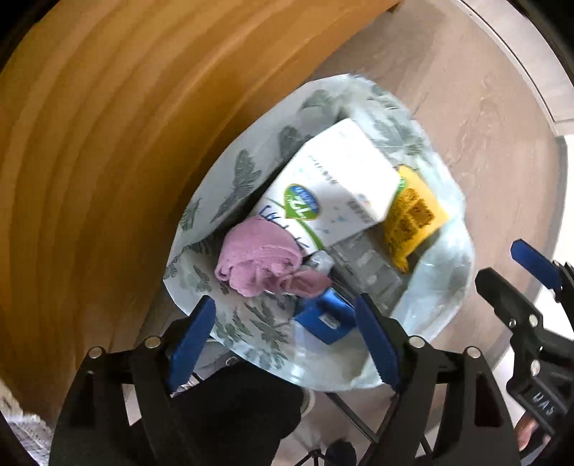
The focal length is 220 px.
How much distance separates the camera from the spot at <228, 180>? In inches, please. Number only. 5.3
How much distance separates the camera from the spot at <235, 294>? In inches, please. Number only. 7.5
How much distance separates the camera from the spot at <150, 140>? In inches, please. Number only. 3.8
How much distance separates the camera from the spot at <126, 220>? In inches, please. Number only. 4.8
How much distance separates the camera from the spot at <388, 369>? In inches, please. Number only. 2.6
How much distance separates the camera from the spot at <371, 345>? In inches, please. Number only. 3.5
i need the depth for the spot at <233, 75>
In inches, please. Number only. 4.6
